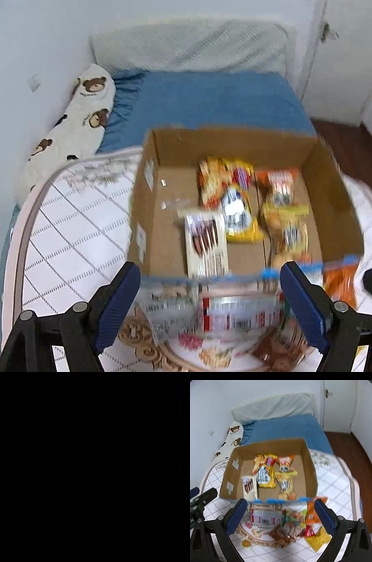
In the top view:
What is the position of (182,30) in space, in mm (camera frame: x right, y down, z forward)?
(-67, -1167, 1251)

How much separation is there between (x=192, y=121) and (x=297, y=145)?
78.9cm

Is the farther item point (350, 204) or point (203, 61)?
point (203, 61)

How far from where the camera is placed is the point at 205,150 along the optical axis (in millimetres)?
395

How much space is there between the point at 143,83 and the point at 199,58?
18.35 inches

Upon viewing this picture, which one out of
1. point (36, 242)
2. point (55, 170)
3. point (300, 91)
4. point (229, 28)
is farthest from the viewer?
point (300, 91)

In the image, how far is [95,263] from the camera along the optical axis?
1.025 ft

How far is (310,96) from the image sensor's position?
1629mm

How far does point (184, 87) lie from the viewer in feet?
4.302

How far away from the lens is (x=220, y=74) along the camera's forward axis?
140.2 cm

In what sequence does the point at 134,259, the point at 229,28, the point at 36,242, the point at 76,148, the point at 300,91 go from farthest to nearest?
the point at 300,91 → the point at 229,28 → the point at 76,148 → the point at 36,242 → the point at 134,259

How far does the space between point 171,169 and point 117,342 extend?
0.345 meters

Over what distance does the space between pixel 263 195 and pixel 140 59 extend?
1.559 m

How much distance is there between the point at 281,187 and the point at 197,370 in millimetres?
355

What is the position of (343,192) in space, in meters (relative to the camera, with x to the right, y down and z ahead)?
(0.267, 0.005, 0.282)

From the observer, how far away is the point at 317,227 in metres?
0.346

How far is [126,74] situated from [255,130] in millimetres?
1497

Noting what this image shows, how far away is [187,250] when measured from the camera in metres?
0.300

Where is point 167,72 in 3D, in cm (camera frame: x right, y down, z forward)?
(-15.8, -87.6, 145.3)

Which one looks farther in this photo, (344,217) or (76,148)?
(76,148)

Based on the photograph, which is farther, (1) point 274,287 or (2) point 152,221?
(2) point 152,221

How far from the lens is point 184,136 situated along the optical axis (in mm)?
370

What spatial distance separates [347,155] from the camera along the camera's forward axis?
149.5 centimetres
